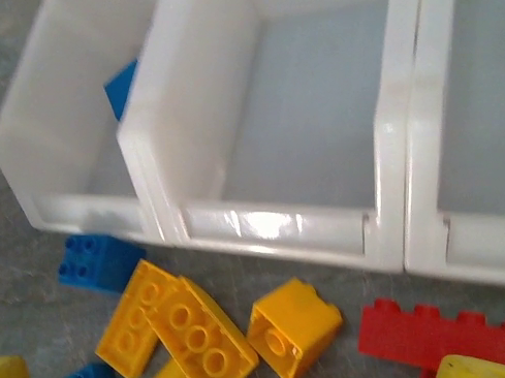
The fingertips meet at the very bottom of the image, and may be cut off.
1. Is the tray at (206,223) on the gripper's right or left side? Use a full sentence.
With the gripper as reference, the tray at (206,223) sits to the left.
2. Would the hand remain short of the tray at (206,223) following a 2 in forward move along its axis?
yes
